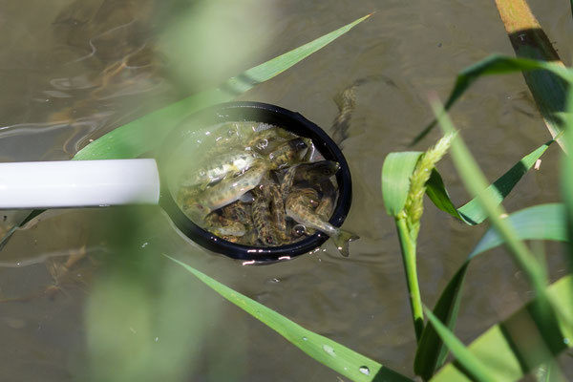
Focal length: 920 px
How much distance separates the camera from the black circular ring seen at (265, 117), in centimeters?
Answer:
roughly 72.9 centimeters
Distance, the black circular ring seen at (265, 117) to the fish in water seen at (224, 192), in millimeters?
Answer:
roughly 71 millimeters
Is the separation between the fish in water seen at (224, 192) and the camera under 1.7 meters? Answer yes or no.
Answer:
yes
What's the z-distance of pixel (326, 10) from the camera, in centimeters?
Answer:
roughly 83.6 centimeters
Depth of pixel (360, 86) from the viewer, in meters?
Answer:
roughly 0.799 meters
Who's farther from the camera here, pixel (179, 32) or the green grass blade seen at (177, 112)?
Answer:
pixel (179, 32)
